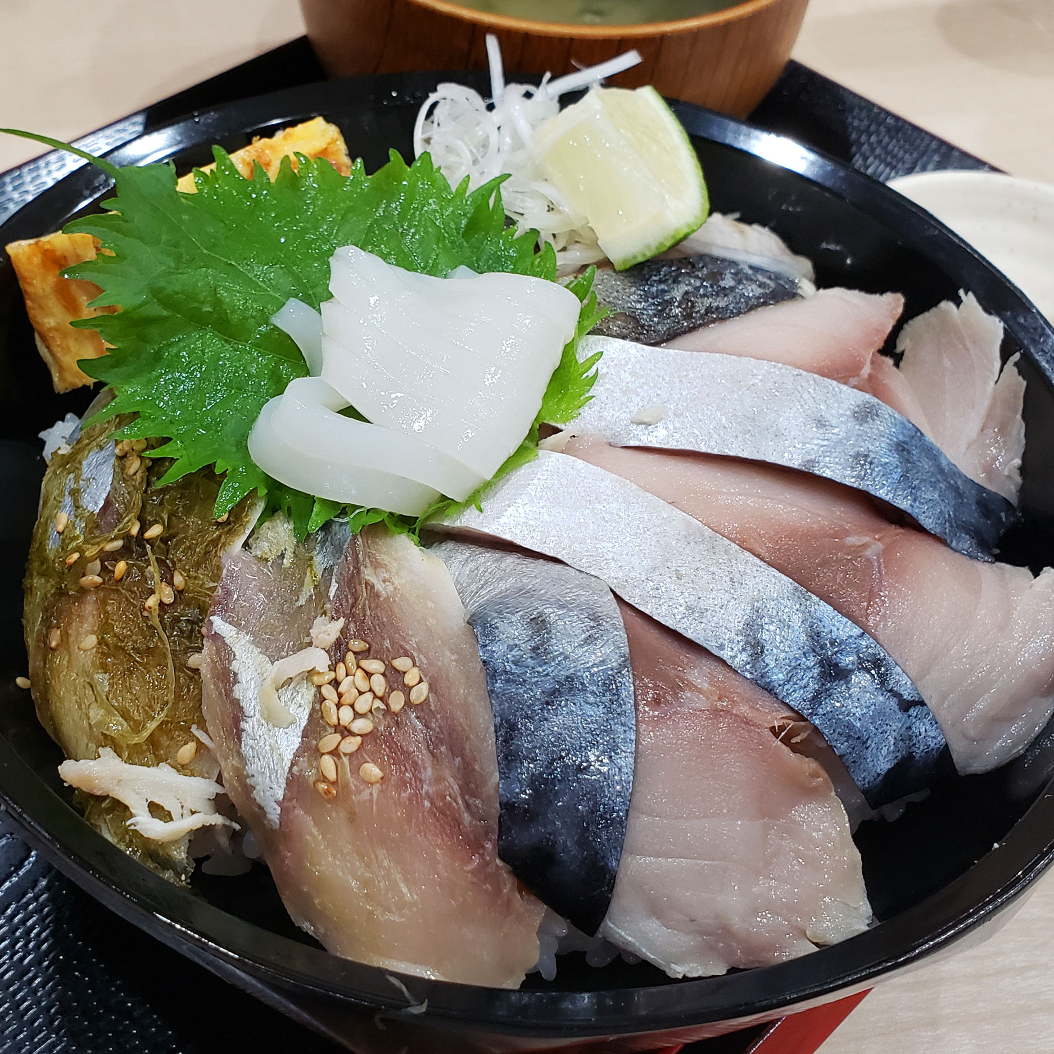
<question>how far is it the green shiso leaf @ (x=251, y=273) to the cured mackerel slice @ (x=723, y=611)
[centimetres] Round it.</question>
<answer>They're about 8 centimetres apart.</answer>
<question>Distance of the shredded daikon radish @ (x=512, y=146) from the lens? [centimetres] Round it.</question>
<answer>Estimated at 22 centimetres.</answer>
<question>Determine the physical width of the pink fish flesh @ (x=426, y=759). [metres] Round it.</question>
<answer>Best guess: 0.03 metres.</answer>
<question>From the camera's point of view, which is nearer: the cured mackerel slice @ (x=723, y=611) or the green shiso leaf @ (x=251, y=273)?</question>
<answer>The closer one is the cured mackerel slice.</answer>
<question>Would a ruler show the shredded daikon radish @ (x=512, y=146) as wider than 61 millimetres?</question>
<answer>no</answer>
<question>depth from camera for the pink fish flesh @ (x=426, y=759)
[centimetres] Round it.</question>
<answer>The depth is 15 centimetres.</answer>
